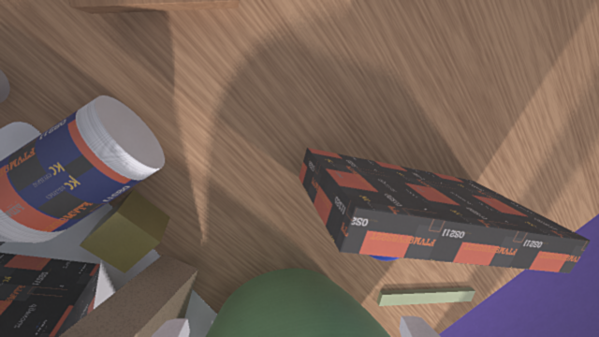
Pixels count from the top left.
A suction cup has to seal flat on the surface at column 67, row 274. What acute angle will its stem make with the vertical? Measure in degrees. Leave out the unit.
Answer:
90
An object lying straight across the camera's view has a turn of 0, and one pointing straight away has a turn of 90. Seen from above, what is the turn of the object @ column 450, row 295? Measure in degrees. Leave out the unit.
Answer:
9
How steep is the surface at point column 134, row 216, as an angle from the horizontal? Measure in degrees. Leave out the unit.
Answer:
89
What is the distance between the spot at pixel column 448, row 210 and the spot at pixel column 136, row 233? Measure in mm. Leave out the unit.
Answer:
238
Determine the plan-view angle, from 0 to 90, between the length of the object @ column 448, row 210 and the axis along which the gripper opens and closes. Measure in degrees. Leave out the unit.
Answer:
15
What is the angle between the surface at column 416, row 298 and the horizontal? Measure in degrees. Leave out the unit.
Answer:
2
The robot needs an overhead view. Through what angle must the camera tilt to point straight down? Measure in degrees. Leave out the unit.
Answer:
24
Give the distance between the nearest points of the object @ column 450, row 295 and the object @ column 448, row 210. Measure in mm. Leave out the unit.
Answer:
127
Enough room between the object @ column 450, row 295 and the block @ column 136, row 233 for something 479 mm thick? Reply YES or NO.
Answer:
NO
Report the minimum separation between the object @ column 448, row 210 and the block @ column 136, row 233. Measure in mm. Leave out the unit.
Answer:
127
